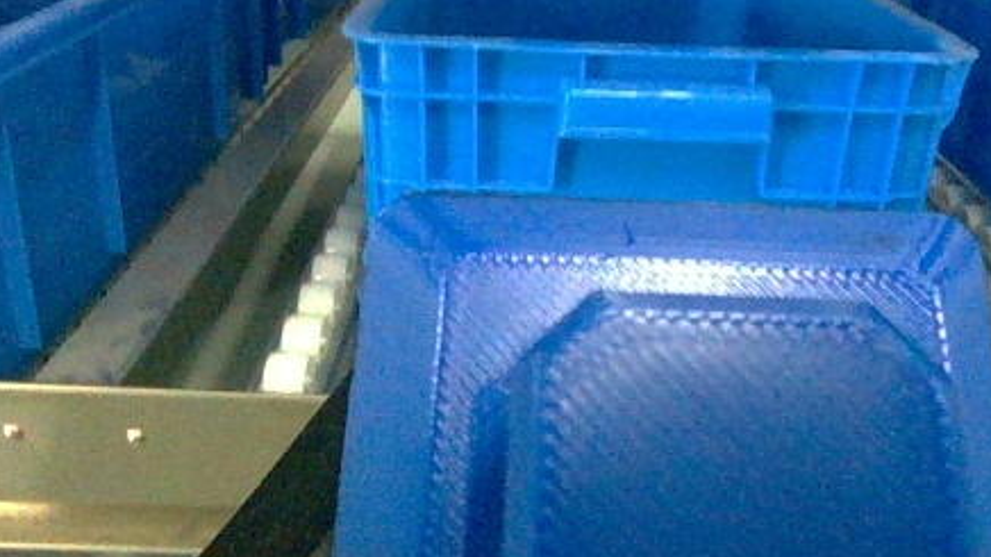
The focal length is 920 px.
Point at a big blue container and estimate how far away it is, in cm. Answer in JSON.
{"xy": [544, 62], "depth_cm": 44.9}
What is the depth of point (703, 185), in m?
0.48
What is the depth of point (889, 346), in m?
0.06
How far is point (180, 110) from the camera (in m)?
0.64
